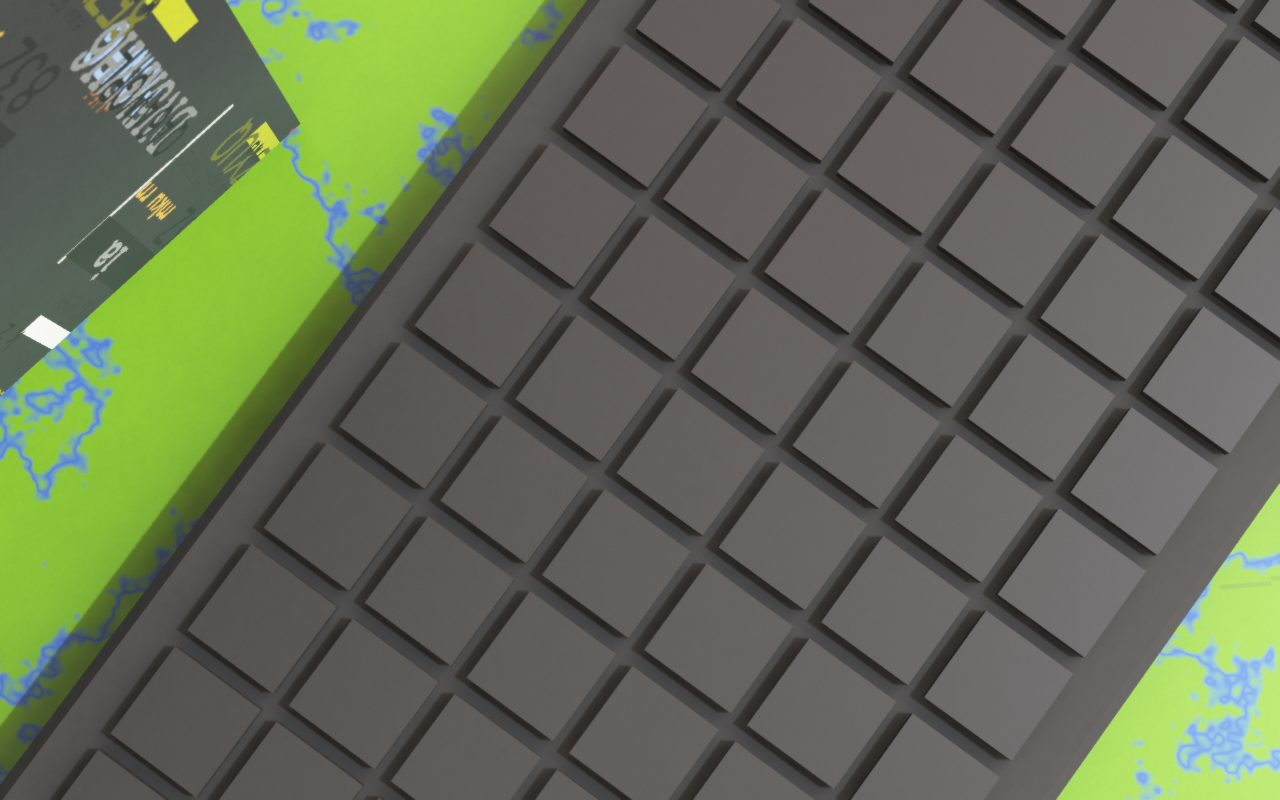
Prompt: How far is the spot at <1119, 94> from me, looking through this camera, in cm? Answer in a sentence.
Response: It's about 40.4 centimetres away.

Prompt: Taking 20 centimetres as the threshold, is the spot at <986, 318> beyond it from the camera?
Response: yes

Prompt: How much distance separates the camera from the spot at <444, 310>, in cm? Tell me briefly.
Response: 39.7 centimetres.

Prompt: How far from the camera would you say the spot at <908, 426> is, in cm? Answer in a sentence.
Response: It's 39.6 centimetres away.

Prompt: Give me the range from the camera to the spot at <937, 571>. (Unit: cm) Tell me briefly.
Response: Close to 39.7 centimetres.

Prompt: For this image, determine the depth of the spot at <15, 489>. (Unit: cm) Answer in a sentence.
Response: The camera is 41.1 centimetres from the spot at <15, 489>.

Prompt: distance camera the spot at <71, 726>
(Unit: cm) Answer in a sentence.
Response: The camera is 39.4 centimetres from the spot at <71, 726>.

